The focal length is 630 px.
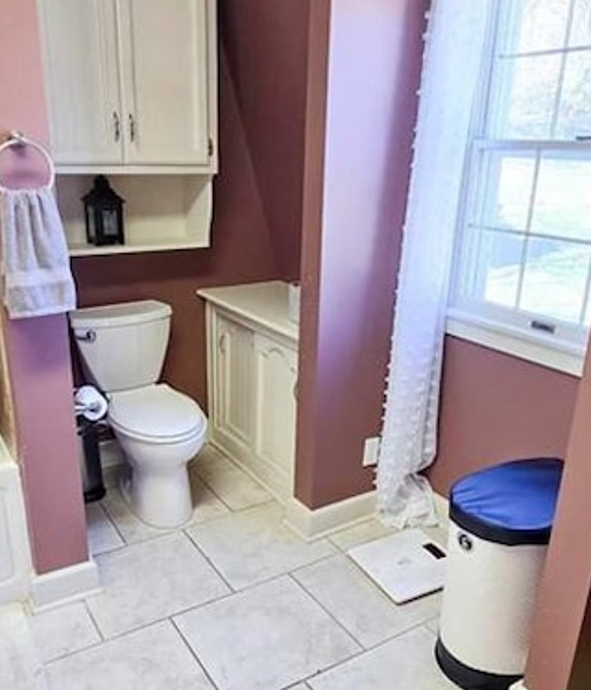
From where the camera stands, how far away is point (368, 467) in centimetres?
244

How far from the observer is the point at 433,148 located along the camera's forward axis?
1948 millimetres

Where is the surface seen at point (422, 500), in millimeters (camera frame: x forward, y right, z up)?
(2461, 481, -571)

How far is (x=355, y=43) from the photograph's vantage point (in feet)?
6.04

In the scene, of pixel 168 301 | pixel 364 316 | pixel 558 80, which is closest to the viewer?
pixel 558 80

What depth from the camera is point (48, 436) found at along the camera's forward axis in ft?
6.21

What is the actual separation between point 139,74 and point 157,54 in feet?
0.35

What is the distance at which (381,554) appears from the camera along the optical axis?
229 cm

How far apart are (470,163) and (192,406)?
4.44 ft

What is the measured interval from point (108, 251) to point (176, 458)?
0.85 meters

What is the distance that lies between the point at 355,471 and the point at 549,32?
1633 mm

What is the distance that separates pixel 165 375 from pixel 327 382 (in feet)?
3.23

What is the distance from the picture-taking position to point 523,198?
6.48 ft

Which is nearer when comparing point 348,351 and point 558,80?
point 558,80

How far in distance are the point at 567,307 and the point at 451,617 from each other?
3.11 feet

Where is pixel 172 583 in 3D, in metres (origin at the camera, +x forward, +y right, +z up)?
(2.14, -0.39, -0.75)

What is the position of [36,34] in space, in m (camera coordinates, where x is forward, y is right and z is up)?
(1.56, -0.67, 0.81)

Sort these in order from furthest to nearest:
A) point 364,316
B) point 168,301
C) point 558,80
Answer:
point 168,301 → point 364,316 → point 558,80

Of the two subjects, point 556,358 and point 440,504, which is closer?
point 556,358

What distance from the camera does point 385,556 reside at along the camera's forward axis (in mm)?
2278

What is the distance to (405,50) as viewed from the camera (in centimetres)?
195

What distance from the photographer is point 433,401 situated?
7.60 ft

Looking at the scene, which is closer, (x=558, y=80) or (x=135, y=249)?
(x=558, y=80)
